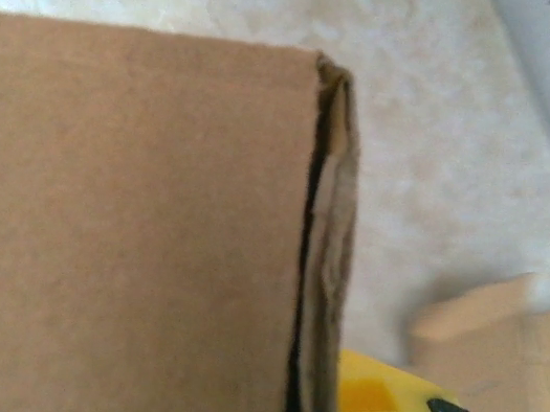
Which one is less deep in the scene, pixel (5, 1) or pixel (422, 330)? Pixel (5, 1), I think.
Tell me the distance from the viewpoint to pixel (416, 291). Looks like 38.0cm.
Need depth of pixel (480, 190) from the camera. The depth is 41.6cm.
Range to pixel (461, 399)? Close to 38.9cm.
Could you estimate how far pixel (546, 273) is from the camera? About 44.2cm.
